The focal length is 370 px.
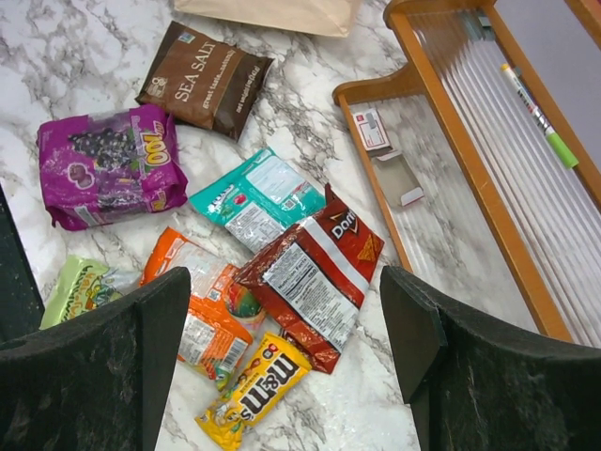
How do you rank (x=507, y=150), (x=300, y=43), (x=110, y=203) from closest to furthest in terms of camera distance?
(x=507, y=150)
(x=110, y=203)
(x=300, y=43)

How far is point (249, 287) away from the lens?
0.397 meters

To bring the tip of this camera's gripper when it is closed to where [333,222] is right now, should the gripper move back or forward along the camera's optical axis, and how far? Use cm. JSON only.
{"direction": "forward", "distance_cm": 27.8}

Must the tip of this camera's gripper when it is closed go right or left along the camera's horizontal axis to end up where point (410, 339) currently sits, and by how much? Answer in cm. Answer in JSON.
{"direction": "right", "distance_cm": 4.0}

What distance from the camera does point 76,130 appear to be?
0.442 m

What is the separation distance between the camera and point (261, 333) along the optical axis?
1.435 feet

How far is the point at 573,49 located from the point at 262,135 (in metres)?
0.400

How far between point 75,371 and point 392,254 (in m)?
0.454

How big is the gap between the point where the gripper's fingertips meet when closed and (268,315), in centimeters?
31.0

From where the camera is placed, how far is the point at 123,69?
563 millimetres

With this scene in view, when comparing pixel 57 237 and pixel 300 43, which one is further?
pixel 300 43

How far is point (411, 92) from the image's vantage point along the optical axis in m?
0.596

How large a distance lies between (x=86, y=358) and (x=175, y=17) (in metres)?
0.683

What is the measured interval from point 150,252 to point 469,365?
44.5 cm

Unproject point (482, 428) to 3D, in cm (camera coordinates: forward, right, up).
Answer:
(7.3, 3.6, -4.0)

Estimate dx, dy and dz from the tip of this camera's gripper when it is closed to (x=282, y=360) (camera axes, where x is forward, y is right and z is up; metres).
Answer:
(0.260, -0.015, -0.129)

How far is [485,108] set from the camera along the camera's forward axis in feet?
1.333

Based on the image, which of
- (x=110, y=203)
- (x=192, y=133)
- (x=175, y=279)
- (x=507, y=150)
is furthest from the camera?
(x=192, y=133)

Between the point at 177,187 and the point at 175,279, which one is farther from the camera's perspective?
the point at 177,187

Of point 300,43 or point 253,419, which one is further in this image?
point 300,43

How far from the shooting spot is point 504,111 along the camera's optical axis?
1.340ft

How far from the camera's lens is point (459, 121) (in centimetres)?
38.8

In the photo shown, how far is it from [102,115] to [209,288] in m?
0.256

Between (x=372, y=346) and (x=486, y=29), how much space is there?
0.413 meters

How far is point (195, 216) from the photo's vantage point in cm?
48.4

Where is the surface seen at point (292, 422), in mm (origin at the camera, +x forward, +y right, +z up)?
(405, -11, -215)

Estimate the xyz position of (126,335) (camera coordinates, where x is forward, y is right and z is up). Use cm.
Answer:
(9.2, -4.4, -2.7)
